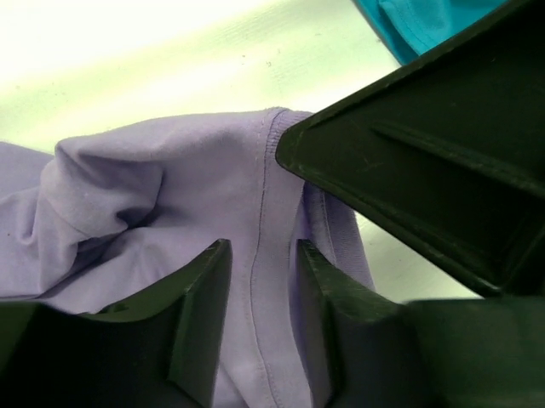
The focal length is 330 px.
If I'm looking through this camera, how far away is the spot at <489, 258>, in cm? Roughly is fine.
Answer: About 8 cm.
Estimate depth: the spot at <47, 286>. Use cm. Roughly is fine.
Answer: About 18 cm.
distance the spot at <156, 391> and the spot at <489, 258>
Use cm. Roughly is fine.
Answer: About 8 cm.
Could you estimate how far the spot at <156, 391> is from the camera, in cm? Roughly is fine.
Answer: About 7 cm.
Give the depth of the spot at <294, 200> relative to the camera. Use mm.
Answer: About 132 mm.
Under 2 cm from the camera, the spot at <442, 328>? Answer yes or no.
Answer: No.
